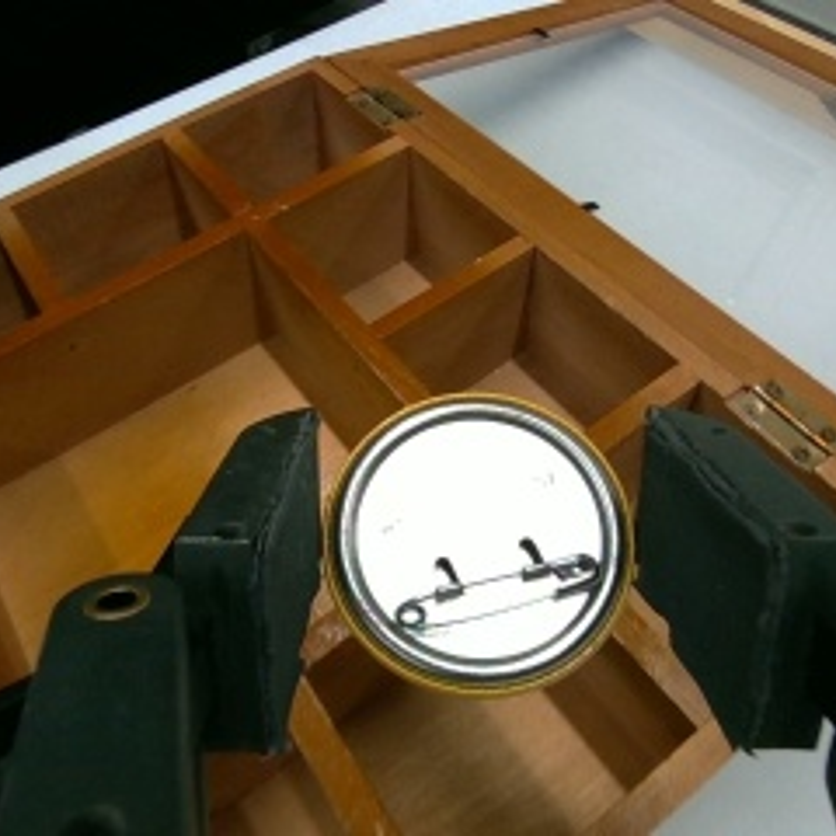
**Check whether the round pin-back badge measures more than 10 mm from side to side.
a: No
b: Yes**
b

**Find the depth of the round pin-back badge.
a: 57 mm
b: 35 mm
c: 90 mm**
c

